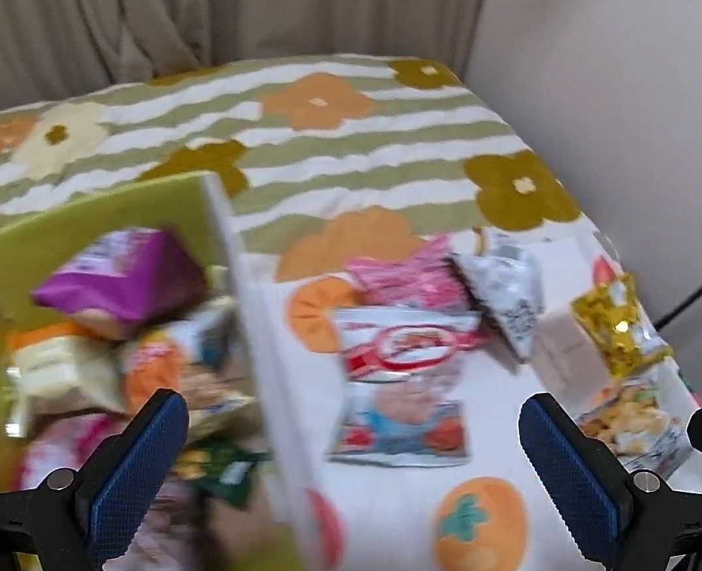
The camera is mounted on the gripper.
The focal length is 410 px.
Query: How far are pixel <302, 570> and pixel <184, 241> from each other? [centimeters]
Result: 28.3
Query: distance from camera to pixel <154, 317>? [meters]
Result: 0.270
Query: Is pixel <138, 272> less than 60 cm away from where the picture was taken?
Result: yes
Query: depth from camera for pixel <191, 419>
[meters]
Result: 0.246
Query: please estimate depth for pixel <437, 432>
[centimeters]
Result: 28.8
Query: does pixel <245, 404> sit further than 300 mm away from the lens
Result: no
